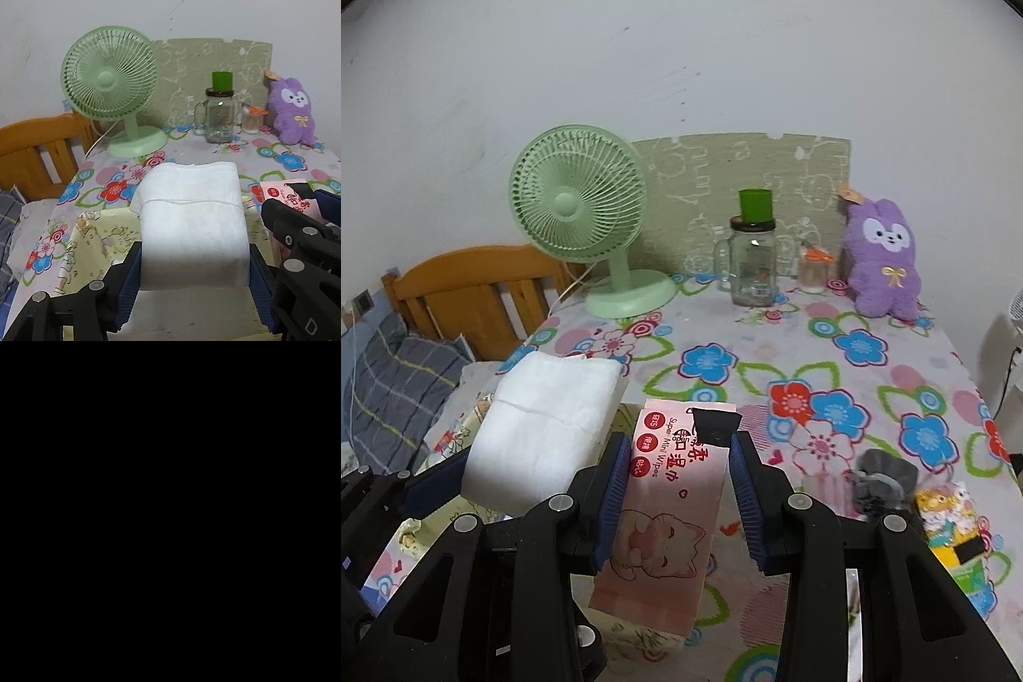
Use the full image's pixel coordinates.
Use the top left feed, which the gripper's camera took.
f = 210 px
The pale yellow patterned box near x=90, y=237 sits 20.9 centimeters from the camera.
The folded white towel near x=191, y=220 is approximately 6.0 centimeters in width.
